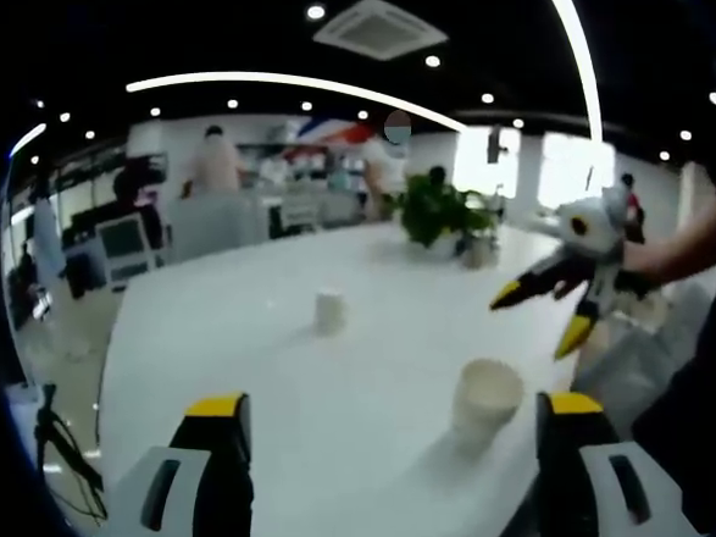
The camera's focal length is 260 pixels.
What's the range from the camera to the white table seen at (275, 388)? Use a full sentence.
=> The camera sees the white table seen at (275, 388) at a depth of 34.6 cm.
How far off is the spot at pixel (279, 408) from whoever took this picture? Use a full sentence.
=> The spot at pixel (279, 408) is at a depth of 31.0 cm.
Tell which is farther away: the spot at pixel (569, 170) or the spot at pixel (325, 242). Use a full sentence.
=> Between the spot at pixel (569, 170) and the spot at pixel (325, 242), the greater distance from the camera belongs to the spot at pixel (569, 170).
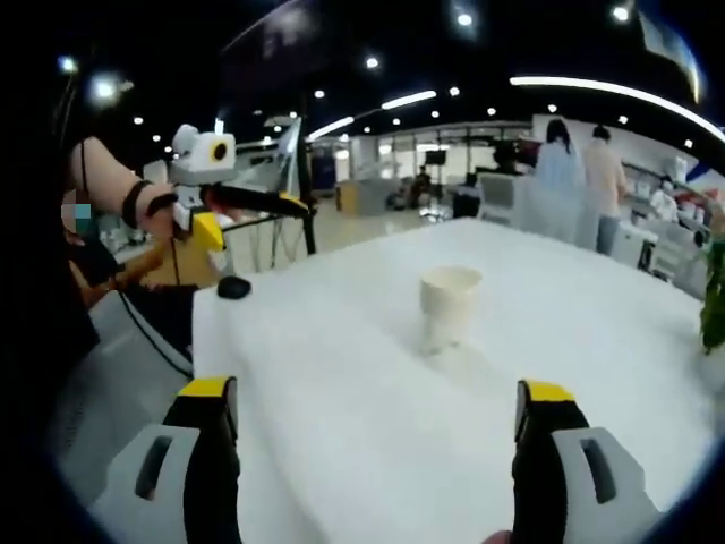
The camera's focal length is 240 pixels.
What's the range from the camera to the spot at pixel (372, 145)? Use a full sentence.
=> The camera sees the spot at pixel (372, 145) at a depth of 539.9 cm.
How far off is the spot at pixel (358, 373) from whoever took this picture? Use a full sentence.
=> The spot at pixel (358, 373) is at a depth of 27.8 cm.
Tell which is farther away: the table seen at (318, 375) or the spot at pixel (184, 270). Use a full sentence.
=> Between the table seen at (318, 375) and the spot at pixel (184, 270), the greater distance from the camera belongs to the spot at pixel (184, 270).
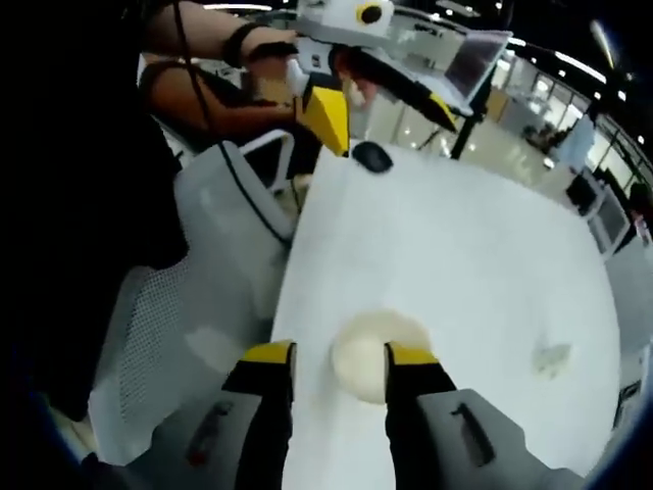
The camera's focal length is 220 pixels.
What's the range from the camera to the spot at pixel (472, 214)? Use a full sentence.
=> The camera sees the spot at pixel (472, 214) at a depth of 37.2 cm.
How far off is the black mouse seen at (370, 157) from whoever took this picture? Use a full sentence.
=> The black mouse seen at (370, 157) is at a depth of 40.7 cm.
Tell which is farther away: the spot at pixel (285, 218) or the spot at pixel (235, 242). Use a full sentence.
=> Between the spot at pixel (285, 218) and the spot at pixel (235, 242), the greater distance from the camera belongs to the spot at pixel (285, 218).
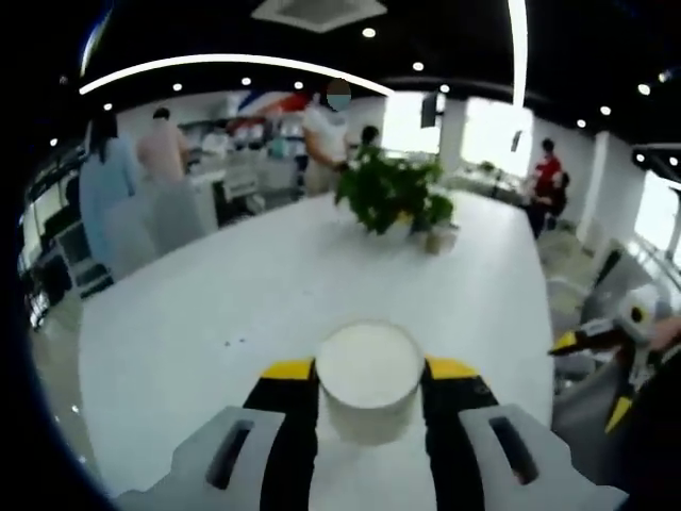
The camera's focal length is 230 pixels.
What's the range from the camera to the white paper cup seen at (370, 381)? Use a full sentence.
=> The camera sees the white paper cup seen at (370, 381) at a depth of 9.0 cm.
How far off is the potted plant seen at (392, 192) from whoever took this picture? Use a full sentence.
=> The potted plant seen at (392, 192) is at a depth of 58.4 cm.
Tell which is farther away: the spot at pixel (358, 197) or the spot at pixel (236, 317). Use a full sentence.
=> Between the spot at pixel (358, 197) and the spot at pixel (236, 317), the greater distance from the camera belongs to the spot at pixel (358, 197).
